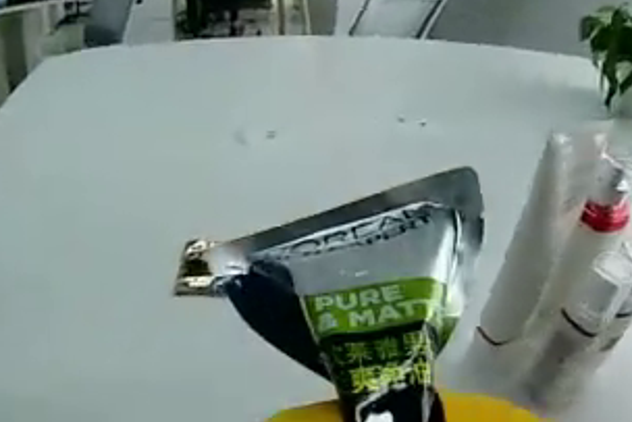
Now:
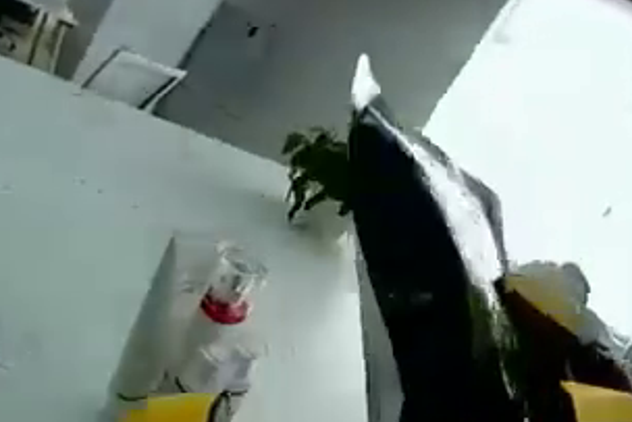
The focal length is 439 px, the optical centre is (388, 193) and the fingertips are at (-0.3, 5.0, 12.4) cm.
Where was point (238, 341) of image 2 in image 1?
[628, 250]
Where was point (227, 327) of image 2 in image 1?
[611, 235]
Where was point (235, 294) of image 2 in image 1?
[618, 193]
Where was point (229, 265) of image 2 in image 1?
[610, 159]
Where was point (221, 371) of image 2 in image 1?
[620, 290]
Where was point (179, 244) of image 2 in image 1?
[558, 145]
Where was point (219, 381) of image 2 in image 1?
[617, 303]
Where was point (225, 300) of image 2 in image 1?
[606, 203]
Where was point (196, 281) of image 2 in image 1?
[577, 187]
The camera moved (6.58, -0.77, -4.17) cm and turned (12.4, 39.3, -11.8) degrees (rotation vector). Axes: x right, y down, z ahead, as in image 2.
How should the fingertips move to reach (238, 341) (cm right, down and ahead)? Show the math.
Match in image 1: (628, 250)
Lens distortion: too large to triangulate
Depth ≈ 30.0 cm
Right of the camera ≈ -11.2 cm
Down from the camera ≈ 11.1 cm
Offset = (right, down, depth) - fingertips = (-11.2, 11.1, 30.0) - (-0.3, 5.0, 12.4) = (-10.9, 6.1, 17.6) cm
If I closed now, would that point be between the fingertips? no
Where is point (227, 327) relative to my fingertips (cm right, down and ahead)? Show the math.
Match in image 1: (611, 235)
Lens distortion: too large to triangulate
Depth ≈ 31.1 cm
Right of the camera ≈ -12.4 cm
Down from the camera ≈ 10.3 cm
Offset = (right, down, depth) - fingertips = (-12.4, 10.3, 31.1) - (-0.3, 5.0, 12.4) = (-12.1, 5.3, 18.7) cm
If I closed now, would that point be between the fingertips? no
